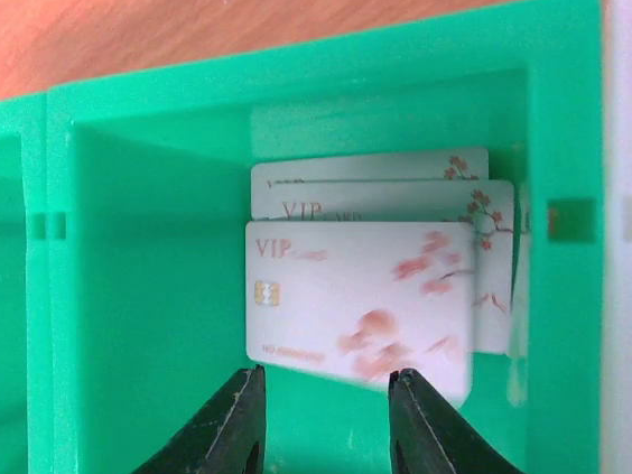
Input: Give me the range from the camera to point <102, 453>. Don't use digits.
Output: four inches
Input: Give me the range from the camera to point <452, 99>. Don't use digits.
Output: three inches
Input: Give me the range from the camera to point <34, 18>. Don't use digits.
Output: nine inches
Input: Give me the range from the camera to point <293, 392>. Don't use digits.
Output: seven inches
Input: Give me the range from the camera to point <309, 263>. Don't use digits.
Output: six inches
Input: Give me the range from the camera to point <251, 64>. Don't use digits.
Output: three inches
Input: Please compute the straight-line distance between point <293, 392> and point <102, 453>. Don't use digits.
Output: three inches
